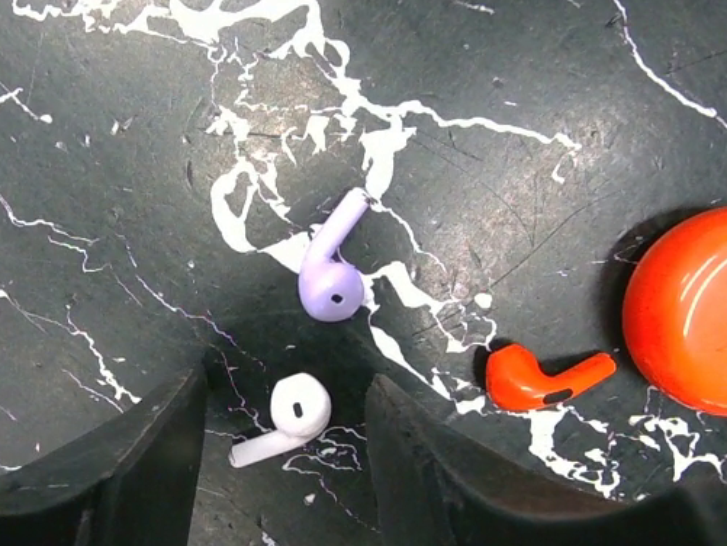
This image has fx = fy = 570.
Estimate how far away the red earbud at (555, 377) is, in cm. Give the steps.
Real size ≈ 2.9 cm
Opposite edges: (486, 377), (605, 377)
Apparent size = 605 - 486 = 119 px
Depth = focal length · real size / apparent size = 570 · 2.9 / 119 = 13.9 cm
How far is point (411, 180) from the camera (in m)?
0.141
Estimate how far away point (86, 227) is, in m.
0.147
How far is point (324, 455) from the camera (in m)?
0.157
